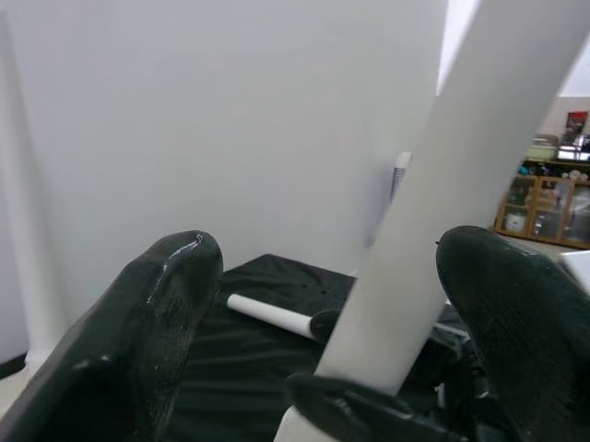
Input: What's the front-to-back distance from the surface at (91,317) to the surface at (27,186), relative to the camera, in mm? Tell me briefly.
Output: 387mm, approximately.
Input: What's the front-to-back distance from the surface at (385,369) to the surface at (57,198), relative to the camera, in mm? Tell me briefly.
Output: 327mm, approximately.
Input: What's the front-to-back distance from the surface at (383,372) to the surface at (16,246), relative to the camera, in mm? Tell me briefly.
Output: 295mm, approximately.
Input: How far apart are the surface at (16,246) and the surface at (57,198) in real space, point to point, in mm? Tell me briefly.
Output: About 74mm, straight-line.
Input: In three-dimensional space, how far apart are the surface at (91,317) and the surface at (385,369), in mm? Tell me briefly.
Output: It comes to 128mm.
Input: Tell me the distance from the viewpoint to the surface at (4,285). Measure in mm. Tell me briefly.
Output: Close to 446mm.
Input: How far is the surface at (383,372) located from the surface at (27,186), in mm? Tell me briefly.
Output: Close to 476mm.
